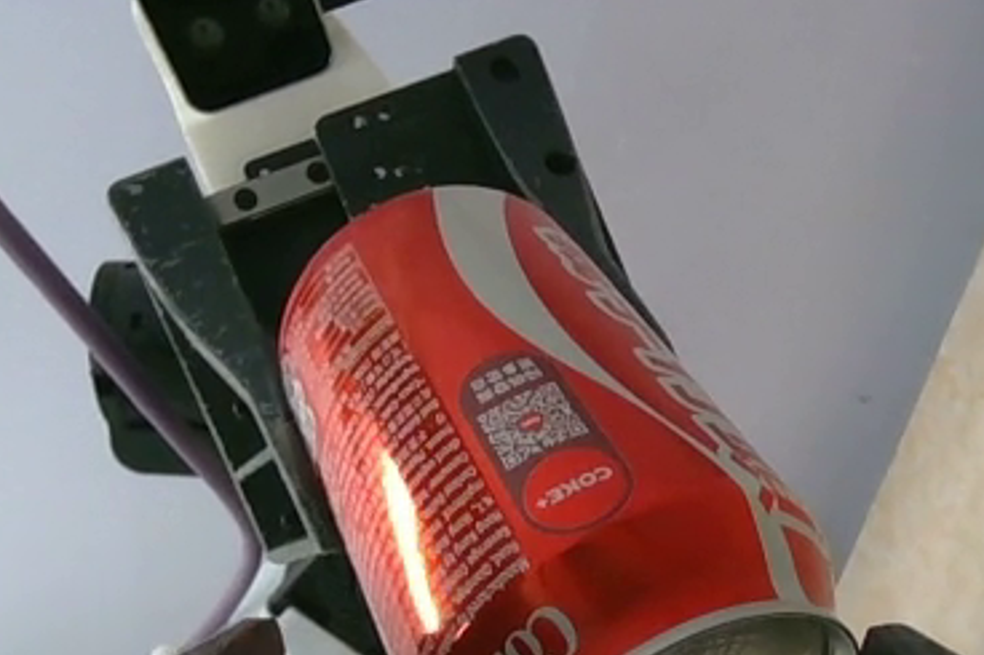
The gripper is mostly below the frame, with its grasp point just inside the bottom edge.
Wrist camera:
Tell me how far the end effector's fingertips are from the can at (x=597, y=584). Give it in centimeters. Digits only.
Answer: 2.4
